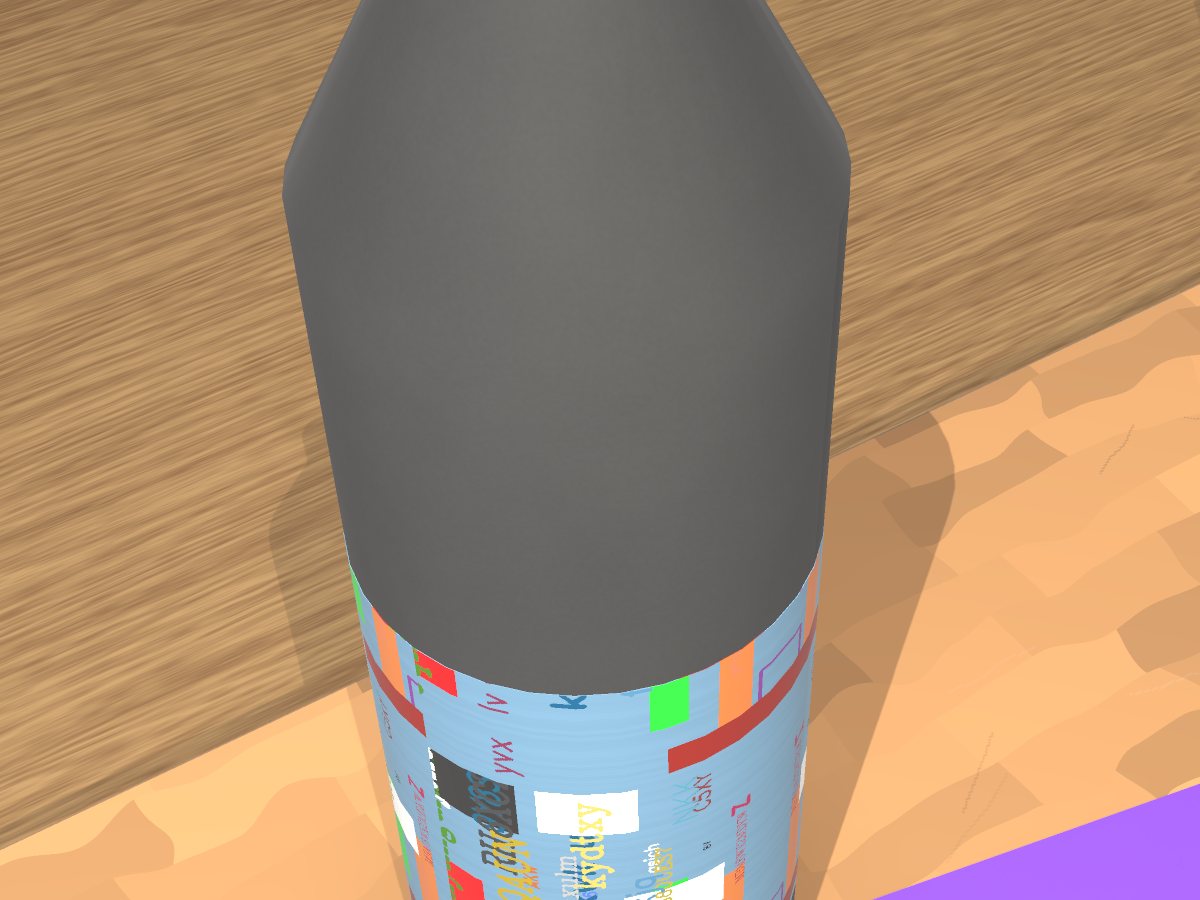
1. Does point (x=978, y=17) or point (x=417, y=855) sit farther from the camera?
point (x=978, y=17)
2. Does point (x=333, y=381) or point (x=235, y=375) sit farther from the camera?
point (x=235, y=375)
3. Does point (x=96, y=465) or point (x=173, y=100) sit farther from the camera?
point (x=173, y=100)
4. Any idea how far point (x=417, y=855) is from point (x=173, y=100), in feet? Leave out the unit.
5.4
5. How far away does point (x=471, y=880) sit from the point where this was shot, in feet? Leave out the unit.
1.3
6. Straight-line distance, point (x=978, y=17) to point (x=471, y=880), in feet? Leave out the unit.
5.8
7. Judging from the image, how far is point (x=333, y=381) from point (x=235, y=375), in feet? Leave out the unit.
4.6
